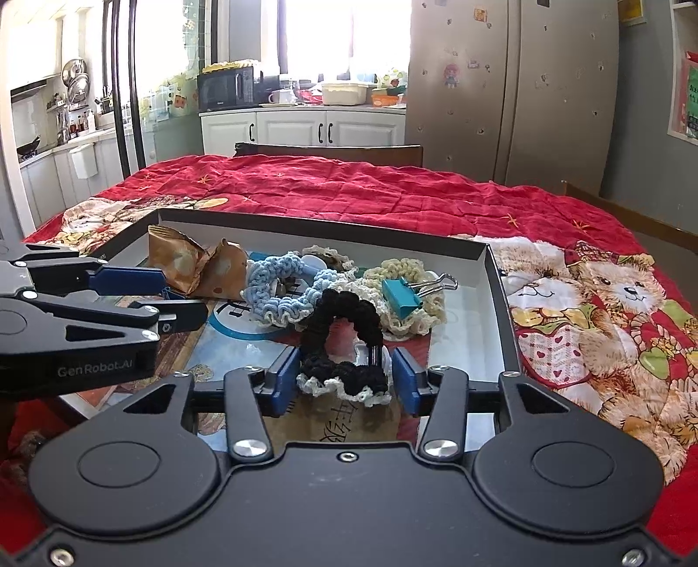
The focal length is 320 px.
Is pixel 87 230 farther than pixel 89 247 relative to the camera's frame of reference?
Yes

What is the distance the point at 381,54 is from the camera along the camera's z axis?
1.727 m

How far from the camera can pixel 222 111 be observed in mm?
1739

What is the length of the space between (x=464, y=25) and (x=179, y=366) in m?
1.376

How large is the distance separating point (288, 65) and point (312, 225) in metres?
2.240

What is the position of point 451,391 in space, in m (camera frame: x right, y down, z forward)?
(0.029, 0.032, 0.082)

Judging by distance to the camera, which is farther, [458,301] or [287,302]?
[458,301]

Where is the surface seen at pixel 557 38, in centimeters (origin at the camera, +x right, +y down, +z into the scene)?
(82.5, -92.6, 80.9)

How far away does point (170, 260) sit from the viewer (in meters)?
0.224

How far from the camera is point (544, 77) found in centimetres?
92.5

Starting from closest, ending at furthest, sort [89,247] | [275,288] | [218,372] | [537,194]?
[218,372]
[275,288]
[89,247]
[537,194]

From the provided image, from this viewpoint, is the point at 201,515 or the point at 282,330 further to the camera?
the point at 282,330

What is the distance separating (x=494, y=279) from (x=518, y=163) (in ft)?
3.932

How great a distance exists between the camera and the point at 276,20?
1.745 m

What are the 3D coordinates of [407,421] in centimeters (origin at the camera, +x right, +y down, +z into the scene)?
(3.0, 7.2, 14.6)

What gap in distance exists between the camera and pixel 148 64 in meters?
1.403

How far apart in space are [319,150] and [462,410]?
759 millimetres

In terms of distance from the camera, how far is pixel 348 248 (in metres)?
0.261

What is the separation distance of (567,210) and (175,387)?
521mm

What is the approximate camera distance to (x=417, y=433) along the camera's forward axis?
0.140 m

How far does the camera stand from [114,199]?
17.47 inches

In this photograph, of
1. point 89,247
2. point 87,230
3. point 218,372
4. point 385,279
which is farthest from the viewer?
point 87,230

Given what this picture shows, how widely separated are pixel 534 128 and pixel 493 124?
17.8cm
